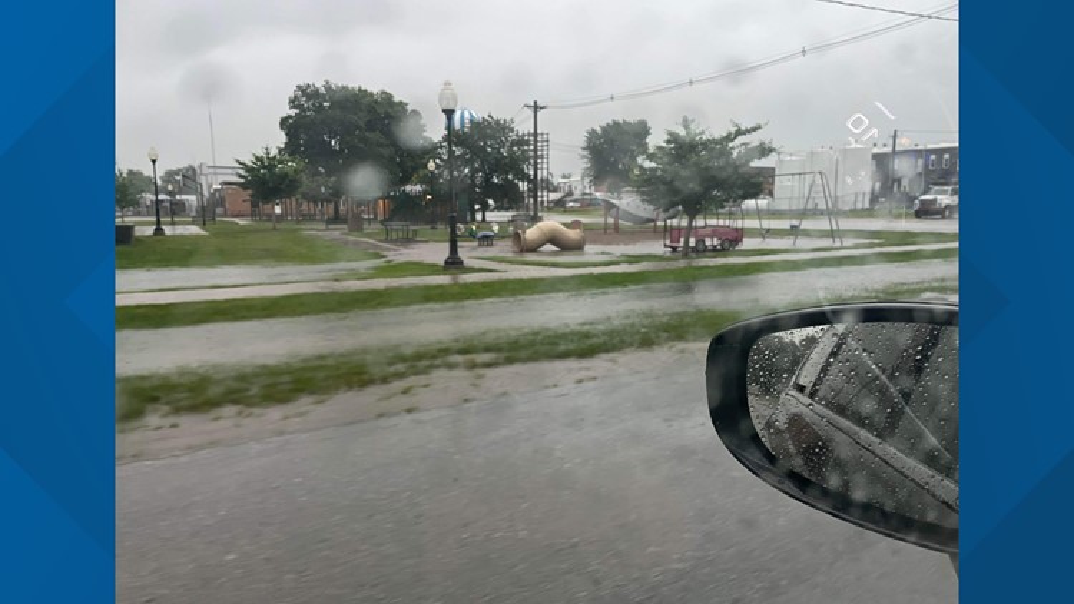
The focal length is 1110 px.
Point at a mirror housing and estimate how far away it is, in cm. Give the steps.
Pixel: (784, 471)
Edges: (741, 322), (944, 551)
Apparent span = √((944 - 741)² + (551 - 322)²) = 306 px
Physical span ≈ 20.0 cm
Depth = focal length · physical span / apparent span = 1110 · 20.0 / 306 = 72.5 cm
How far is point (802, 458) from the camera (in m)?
0.72
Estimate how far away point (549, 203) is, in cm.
101.4
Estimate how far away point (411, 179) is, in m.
0.94
